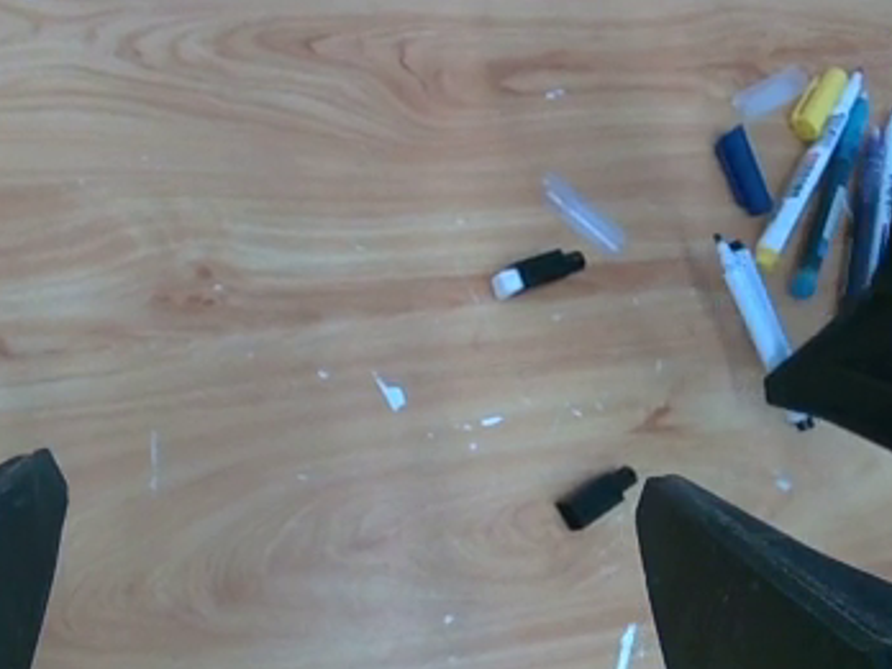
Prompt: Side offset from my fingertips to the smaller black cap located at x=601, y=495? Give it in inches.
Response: Right 3.7in

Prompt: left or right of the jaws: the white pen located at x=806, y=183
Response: Right

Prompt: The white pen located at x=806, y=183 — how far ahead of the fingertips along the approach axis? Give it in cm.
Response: 28.0cm

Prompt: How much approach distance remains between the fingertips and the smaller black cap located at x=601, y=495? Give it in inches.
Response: 5.2in

